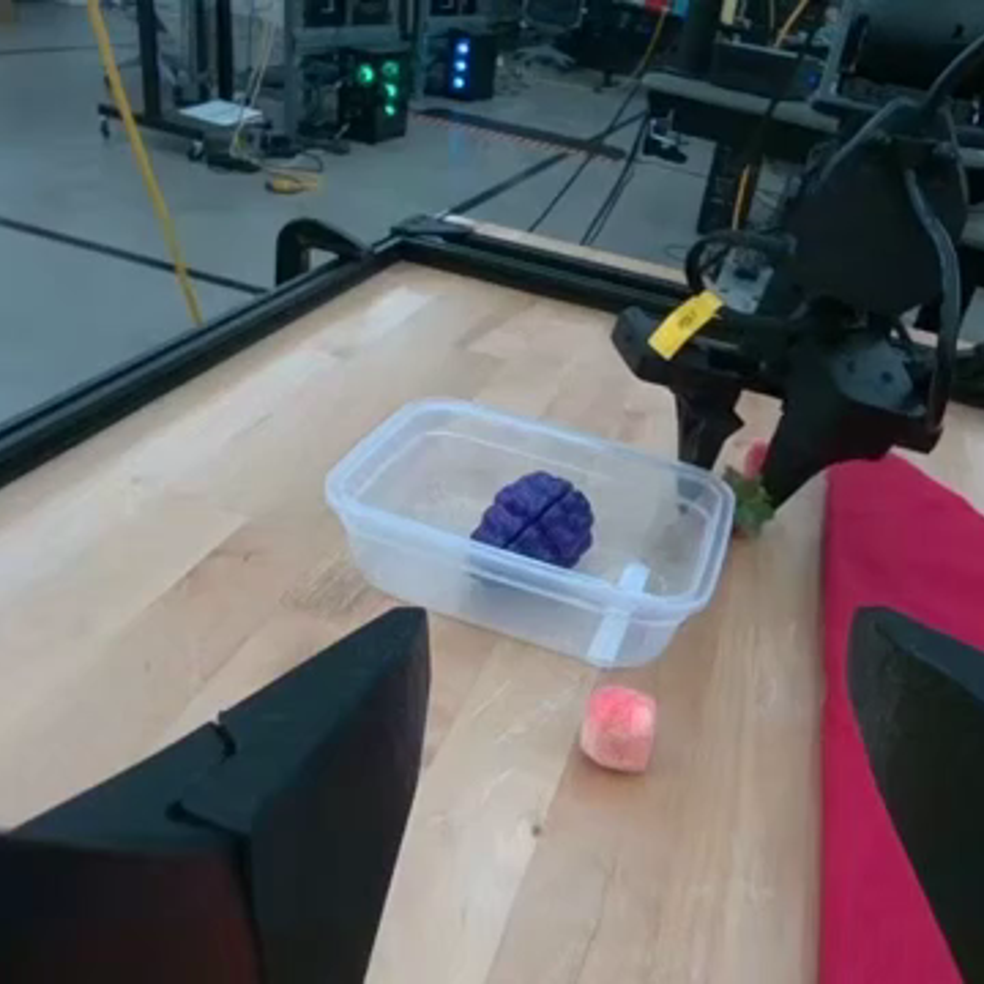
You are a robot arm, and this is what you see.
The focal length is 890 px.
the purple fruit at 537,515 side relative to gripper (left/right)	left
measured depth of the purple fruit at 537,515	40 cm
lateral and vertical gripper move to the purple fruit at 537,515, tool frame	left 2 cm and down 9 cm
